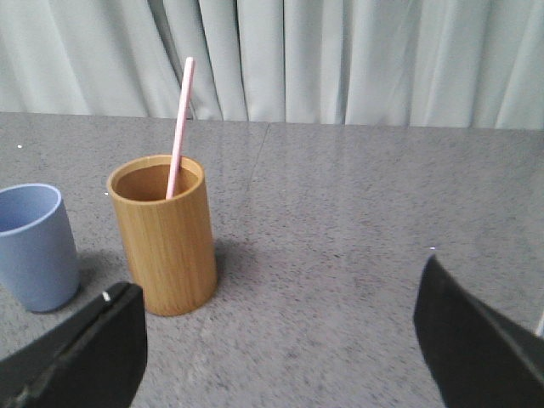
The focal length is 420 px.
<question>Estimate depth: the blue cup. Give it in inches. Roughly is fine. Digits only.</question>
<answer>14</answer>
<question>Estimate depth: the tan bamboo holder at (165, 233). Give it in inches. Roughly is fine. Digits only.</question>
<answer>14</answer>
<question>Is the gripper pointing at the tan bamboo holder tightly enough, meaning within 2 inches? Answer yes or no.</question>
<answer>no</answer>
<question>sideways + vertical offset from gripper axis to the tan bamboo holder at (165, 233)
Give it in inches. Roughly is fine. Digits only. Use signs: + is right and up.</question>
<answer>[-4, -3]</answer>
